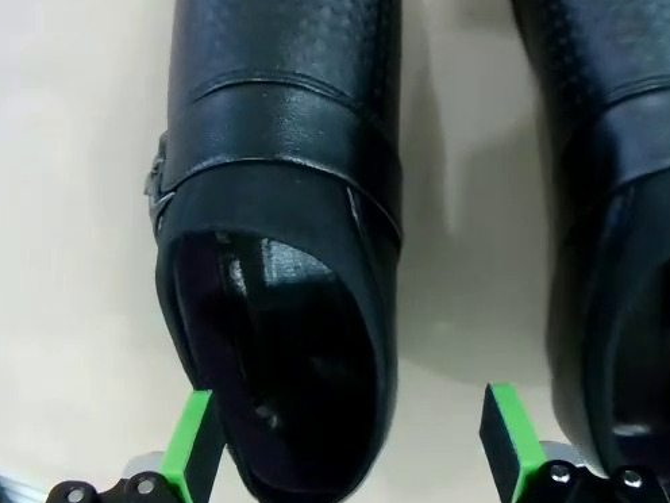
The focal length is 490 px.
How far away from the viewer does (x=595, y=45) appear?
12.0 centimetres

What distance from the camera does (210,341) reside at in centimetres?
15.7

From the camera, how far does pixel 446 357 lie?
22.7cm

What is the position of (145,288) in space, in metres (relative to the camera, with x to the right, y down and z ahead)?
(-0.098, 0.019, 0.239)

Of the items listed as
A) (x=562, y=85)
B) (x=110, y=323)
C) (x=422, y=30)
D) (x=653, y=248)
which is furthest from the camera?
(x=110, y=323)

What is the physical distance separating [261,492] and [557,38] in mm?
178

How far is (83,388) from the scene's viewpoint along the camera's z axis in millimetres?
274

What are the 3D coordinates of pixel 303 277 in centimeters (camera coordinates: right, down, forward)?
(-1.2, 1.0, 17.9)

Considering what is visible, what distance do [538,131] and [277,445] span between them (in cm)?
15.9

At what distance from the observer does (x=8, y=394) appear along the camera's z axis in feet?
0.963

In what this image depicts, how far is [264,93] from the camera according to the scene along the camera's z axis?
0.387 ft

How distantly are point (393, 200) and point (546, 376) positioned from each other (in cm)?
14.1

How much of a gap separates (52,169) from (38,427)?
20.1cm

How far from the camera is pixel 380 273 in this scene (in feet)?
0.412

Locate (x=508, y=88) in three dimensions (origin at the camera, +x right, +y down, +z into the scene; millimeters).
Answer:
(69, -66, 182)

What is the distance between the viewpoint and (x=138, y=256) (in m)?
0.233

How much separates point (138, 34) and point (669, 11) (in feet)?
0.680

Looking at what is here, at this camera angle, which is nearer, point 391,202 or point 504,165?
point 391,202

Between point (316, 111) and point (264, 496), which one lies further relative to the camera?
point (264, 496)

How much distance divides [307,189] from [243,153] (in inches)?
0.68

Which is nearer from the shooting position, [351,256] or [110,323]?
[351,256]

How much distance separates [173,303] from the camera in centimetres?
13.4

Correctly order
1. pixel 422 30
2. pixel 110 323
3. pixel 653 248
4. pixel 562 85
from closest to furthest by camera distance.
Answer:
pixel 653 248 < pixel 562 85 < pixel 422 30 < pixel 110 323
